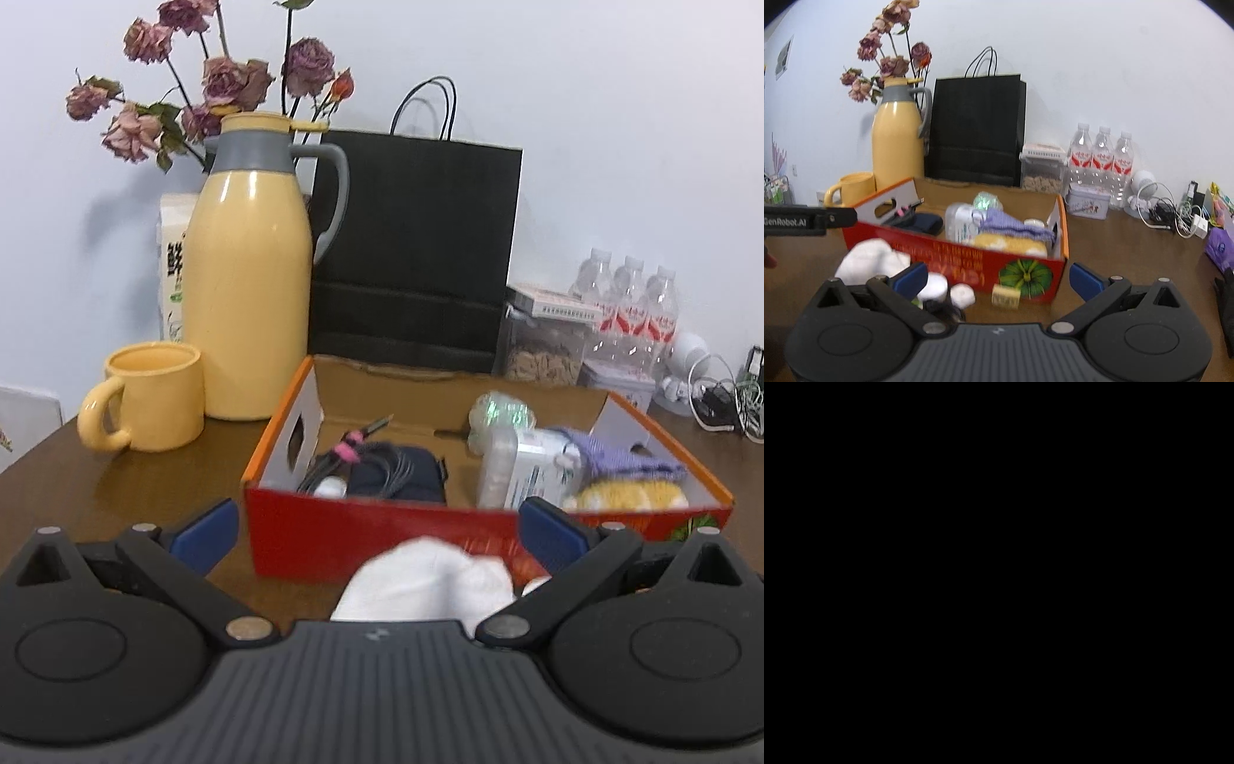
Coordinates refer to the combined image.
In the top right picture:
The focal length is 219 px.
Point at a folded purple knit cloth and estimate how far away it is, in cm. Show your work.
Location: (1014, 225)
Edges: (984, 220), (1051, 231)
Apparent size = √((1051 − 984)² + (231 − 220)²) = 68 px
Actual size ≈ 8.9 cm
Depth = focal length × actual size ÷ apparent size = 219 × 8.9 ÷ 68 = 28.7 cm
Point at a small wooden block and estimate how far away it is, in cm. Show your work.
Location: (1006, 297)
Edges: (991, 293), (1019, 300)
Apparent size = √((1019 − 991)² + (300 − 293)²) = 29 px
Actual size ≈ 3.2 cm
Depth = focal length × actual size ÷ apparent size = 219 × 3.2 ÷ 29 = 24.2 cm
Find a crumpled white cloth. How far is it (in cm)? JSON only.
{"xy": [871, 260], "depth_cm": 23.8}
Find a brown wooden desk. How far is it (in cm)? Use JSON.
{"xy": [1131, 244], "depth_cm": 39.0}
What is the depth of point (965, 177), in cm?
58.8
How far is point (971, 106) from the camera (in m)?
0.521
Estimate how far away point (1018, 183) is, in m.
0.567
